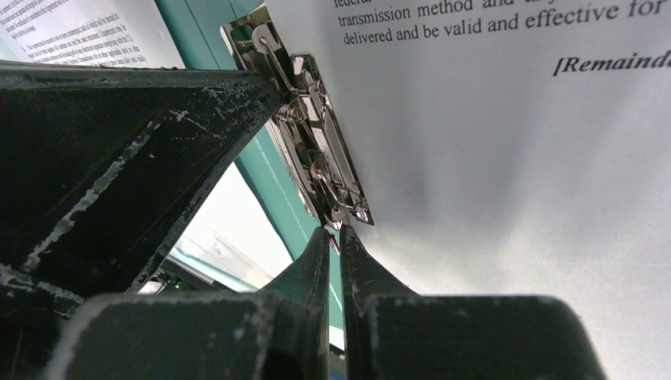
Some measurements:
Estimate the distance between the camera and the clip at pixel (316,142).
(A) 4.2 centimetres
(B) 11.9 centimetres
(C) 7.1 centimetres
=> (B) 11.9 centimetres
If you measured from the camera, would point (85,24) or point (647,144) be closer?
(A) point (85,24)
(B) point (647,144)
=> (B) point (647,144)
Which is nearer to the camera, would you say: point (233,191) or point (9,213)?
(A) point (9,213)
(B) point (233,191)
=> (A) point (9,213)
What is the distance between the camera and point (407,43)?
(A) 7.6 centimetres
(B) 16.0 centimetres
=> (A) 7.6 centimetres
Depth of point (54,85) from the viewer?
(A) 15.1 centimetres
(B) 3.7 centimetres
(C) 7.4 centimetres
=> (C) 7.4 centimetres
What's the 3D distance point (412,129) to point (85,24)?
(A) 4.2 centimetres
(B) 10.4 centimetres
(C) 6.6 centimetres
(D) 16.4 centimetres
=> (D) 16.4 centimetres
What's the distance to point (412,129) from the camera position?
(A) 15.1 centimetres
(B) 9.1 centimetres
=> (B) 9.1 centimetres
